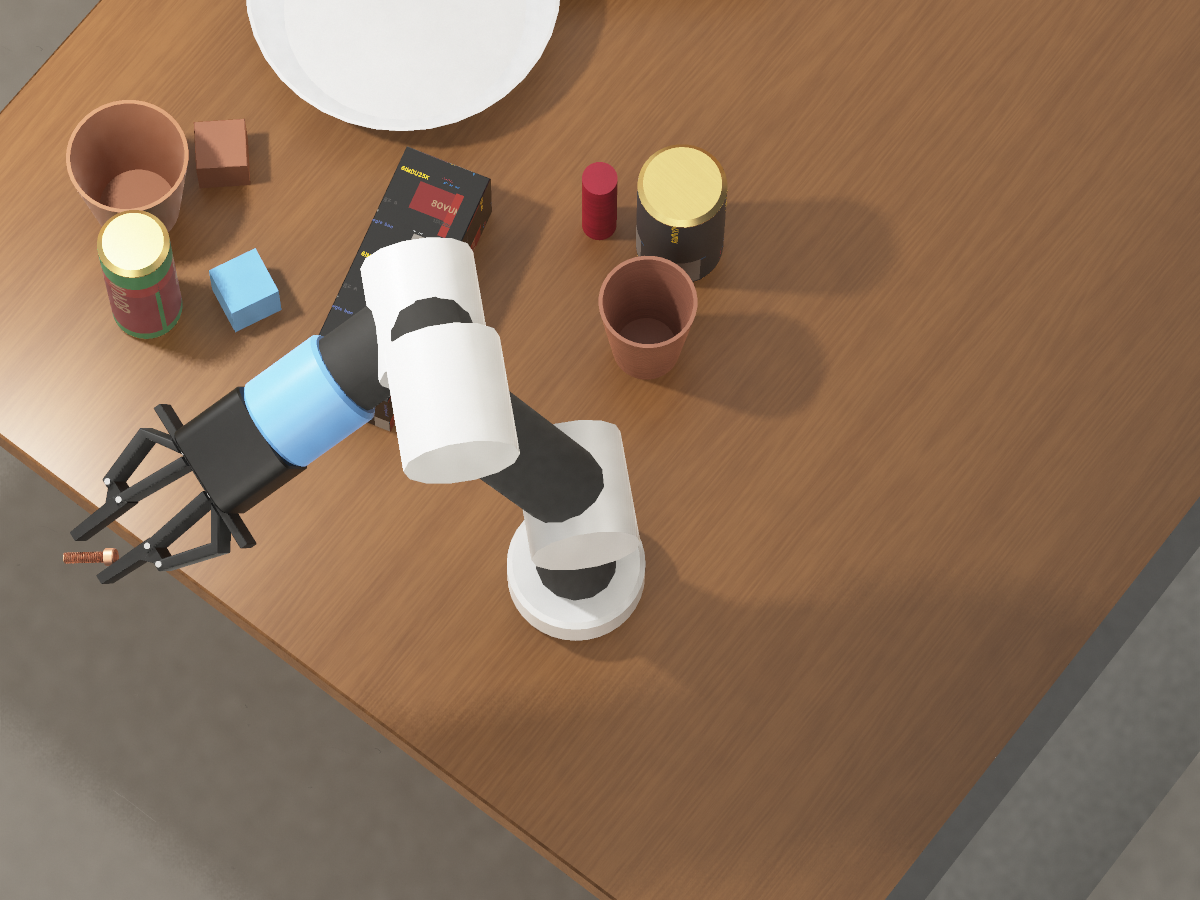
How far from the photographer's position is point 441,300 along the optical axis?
11.081ft

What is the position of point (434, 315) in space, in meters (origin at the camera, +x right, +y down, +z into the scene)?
(-0.111, -0.090, 3.360)

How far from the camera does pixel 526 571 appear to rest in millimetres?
3675

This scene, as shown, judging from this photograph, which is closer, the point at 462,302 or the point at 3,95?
the point at 462,302

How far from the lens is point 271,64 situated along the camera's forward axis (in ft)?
12.464

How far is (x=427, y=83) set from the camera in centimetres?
383.9

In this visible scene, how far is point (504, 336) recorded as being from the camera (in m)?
3.774

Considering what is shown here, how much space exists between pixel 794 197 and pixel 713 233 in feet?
0.399

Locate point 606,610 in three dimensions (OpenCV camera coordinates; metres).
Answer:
(0.005, 0.117, 3.666)

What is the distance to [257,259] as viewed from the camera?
375.2 cm

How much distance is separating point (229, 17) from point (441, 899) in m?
0.839

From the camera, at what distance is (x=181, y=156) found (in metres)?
3.738

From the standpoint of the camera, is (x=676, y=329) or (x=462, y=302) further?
(x=676, y=329)

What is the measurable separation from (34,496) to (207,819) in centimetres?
33.2

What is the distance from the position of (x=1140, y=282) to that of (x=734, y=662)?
0.430 m

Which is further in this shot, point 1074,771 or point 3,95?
point 3,95

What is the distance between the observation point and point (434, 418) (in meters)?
3.280
